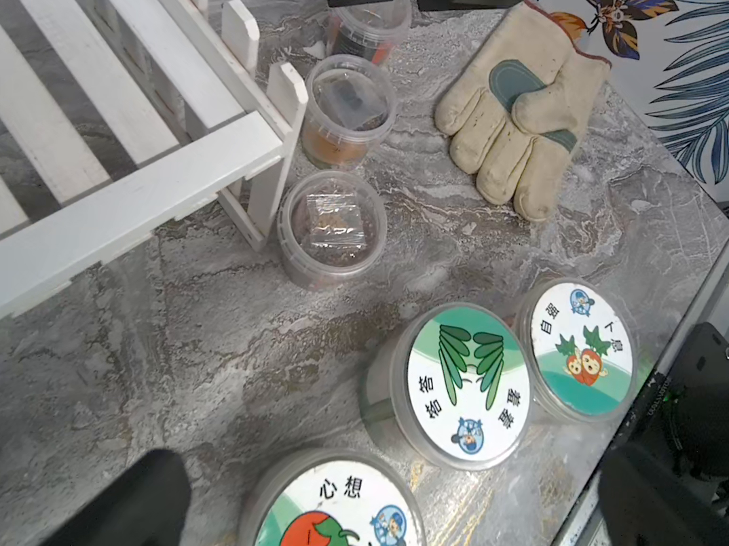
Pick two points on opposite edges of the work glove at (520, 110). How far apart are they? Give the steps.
Physical size ≈ 13.2 cm
Edges: (466, 69), (573, 151)
Size in pixels = √((573 - 466)² + (151 - 69)²) = 135 px
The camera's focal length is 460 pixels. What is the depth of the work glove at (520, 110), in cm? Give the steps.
Depth = focal length × physical size / size in pixels = 460 × 13.2 / 135 = 45.0 cm
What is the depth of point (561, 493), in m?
0.33
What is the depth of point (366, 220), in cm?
29.8
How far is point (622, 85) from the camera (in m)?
0.61
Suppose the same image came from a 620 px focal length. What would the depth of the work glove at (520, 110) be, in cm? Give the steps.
Depth = focal length × physical size / size in pixels = 620 × 13.2 / 135 = 60.6 cm
